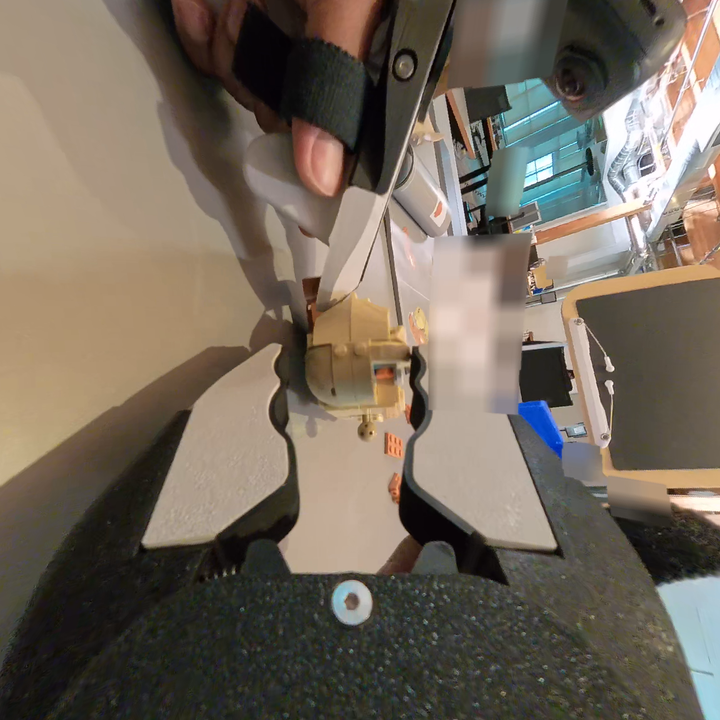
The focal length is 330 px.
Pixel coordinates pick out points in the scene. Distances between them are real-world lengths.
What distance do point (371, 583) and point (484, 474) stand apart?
0.04m

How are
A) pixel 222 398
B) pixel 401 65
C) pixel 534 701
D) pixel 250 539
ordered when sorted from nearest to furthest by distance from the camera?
1. pixel 534 701
2. pixel 250 539
3. pixel 222 398
4. pixel 401 65

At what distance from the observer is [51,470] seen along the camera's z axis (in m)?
0.09

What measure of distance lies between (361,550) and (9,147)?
22.7 centimetres

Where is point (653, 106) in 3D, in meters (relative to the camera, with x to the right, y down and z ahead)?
(4.240, -3.652, 5.147)

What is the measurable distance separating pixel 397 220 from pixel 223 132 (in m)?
0.22

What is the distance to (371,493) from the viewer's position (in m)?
0.22

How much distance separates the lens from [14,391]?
0.273 ft

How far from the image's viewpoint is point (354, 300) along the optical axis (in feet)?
0.50

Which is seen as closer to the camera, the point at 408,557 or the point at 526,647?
the point at 526,647

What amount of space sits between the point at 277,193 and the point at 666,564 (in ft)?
0.57

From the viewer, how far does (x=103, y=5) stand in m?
0.13

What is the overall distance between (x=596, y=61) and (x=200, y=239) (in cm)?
17.4

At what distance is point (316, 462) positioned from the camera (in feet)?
0.58

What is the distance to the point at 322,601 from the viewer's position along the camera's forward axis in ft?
0.16

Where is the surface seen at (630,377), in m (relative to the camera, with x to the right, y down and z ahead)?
(0.427, 0.031, 0.544)

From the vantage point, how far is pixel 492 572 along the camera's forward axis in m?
0.06

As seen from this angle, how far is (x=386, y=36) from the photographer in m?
0.12

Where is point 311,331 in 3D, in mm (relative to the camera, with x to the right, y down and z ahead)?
(-24, -13, 161)

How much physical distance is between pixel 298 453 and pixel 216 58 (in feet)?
0.59

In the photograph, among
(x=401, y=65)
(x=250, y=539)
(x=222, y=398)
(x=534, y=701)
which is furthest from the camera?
(x=401, y=65)

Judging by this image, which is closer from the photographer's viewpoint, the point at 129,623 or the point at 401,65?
the point at 129,623
